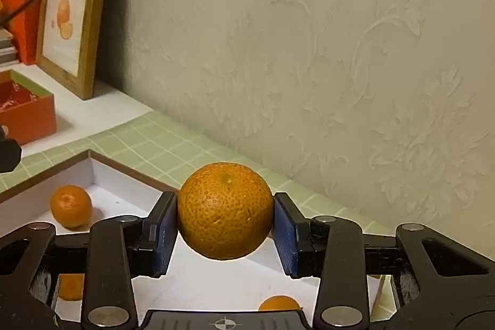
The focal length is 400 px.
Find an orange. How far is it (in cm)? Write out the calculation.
Location: (224, 203)
Edge pixels: (225, 163), (225, 260)
Size in pixels = 260 - 163 = 97 px
Actual size ~ 3.4 cm
Distance from the camera = focal length * actual size / size in pixels = 400 * 3.4 / 97 = 14.0 cm
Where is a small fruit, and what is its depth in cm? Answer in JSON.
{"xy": [283, 301], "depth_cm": 27.9}
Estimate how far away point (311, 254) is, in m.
0.097
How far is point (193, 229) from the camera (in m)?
0.129
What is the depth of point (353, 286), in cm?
6.8
